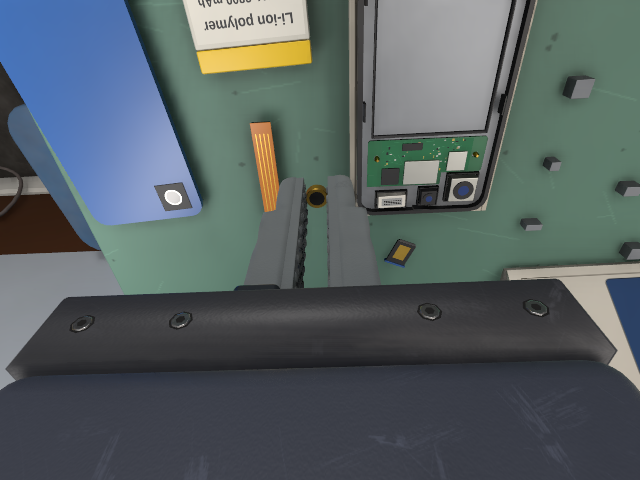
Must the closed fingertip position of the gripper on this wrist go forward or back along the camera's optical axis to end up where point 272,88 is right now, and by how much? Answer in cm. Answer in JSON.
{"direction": "forward", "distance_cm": 3.9}

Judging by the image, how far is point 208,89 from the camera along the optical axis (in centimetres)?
20.3

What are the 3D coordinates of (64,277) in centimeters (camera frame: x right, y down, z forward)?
(-52.5, 7.7, 73.2)

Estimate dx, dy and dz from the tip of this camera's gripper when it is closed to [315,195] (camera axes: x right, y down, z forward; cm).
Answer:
(-0.1, 0.0, -0.3)

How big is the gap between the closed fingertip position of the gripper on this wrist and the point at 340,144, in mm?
71

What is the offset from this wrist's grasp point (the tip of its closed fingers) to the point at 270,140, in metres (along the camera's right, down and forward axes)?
(-0.028, -0.038, 0.047)

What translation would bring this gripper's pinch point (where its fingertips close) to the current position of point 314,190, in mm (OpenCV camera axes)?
(-1, -2, -5)

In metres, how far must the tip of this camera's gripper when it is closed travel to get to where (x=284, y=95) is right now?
0.078

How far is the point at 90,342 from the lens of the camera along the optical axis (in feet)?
0.229

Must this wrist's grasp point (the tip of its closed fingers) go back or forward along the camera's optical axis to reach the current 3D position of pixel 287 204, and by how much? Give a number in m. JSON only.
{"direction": "back", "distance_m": 0.026}

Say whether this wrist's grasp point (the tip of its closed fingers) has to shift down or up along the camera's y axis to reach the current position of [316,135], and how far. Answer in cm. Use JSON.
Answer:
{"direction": "up", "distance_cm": 4.4}

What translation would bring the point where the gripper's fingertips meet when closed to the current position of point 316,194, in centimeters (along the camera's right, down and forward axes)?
(0.0, 0.0, -0.4)

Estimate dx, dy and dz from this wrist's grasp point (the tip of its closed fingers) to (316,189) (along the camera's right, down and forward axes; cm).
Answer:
(0.0, -0.2, -0.5)

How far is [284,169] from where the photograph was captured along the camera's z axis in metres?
0.231

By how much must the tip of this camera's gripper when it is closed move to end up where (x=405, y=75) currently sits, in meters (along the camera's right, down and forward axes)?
(0.043, -0.060, 0.012)

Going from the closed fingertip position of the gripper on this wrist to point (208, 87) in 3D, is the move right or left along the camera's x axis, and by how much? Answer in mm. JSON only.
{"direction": "left", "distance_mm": 62}

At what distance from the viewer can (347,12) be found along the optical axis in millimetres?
181
